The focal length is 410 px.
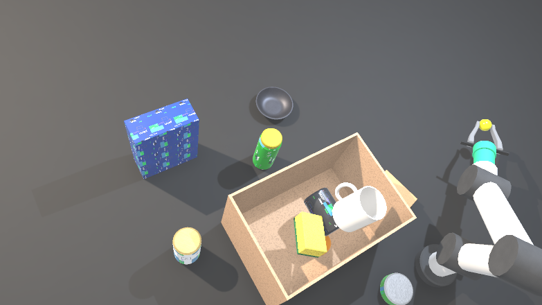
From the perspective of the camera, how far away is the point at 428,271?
1.139 metres

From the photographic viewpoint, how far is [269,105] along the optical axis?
131.5 centimetres

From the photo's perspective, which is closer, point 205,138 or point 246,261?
point 246,261

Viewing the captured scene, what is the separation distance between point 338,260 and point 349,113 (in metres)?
0.489

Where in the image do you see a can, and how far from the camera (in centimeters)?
(396, 290), 110.0 centimeters

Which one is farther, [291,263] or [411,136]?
[411,136]

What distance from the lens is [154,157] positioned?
1056 millimetres

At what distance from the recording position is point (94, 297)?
3.274ft

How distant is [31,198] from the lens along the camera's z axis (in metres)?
1.069

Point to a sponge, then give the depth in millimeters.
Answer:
(309, 235), 1001 millimeters

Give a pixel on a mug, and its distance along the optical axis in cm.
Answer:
(352, 209), 98.4 cm

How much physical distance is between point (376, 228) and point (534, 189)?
24.83 inches

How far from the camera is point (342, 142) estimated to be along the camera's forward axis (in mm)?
1052

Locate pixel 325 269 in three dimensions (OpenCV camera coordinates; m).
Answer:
(0.149, 0.320, 1.122)

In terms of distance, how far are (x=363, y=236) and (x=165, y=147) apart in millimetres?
603

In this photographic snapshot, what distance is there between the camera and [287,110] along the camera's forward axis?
130.6 cm

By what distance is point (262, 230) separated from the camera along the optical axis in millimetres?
1138

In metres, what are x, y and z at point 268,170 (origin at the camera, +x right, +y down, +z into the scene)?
(-0.008, 0.054, 1.221)

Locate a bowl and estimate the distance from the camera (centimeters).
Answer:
[274,102], 132.2 centimeters

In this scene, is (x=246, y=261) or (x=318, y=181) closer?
(x=246, y=261)

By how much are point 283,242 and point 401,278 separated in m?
0.336
